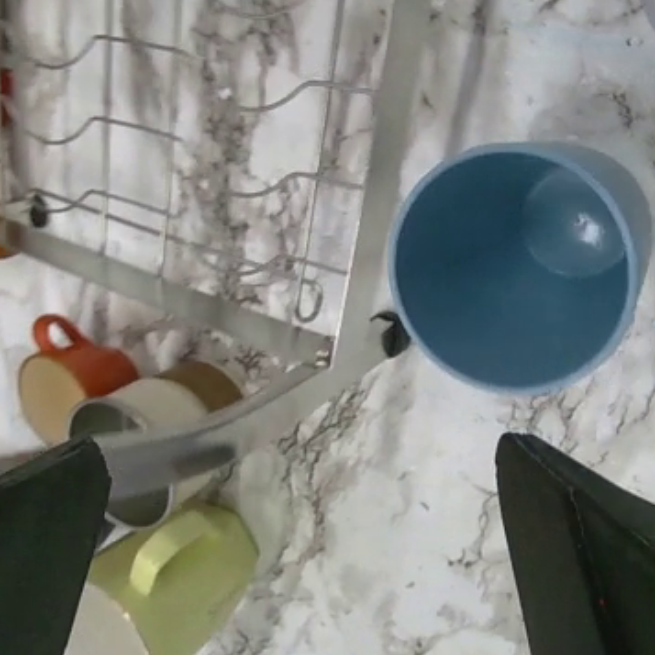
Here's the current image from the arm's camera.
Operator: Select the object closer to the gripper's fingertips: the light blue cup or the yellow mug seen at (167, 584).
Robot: the light blue cup
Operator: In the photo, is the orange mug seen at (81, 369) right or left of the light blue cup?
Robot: left
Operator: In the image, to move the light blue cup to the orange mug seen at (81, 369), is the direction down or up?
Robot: down
